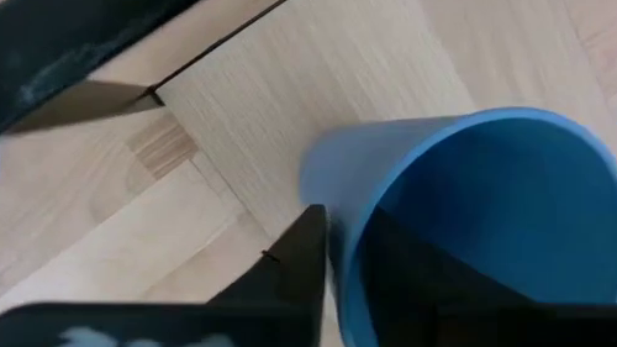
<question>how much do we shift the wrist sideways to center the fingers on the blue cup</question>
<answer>Right: 58 mm.</answer>
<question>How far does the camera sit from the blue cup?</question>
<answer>138 mm.</answer>
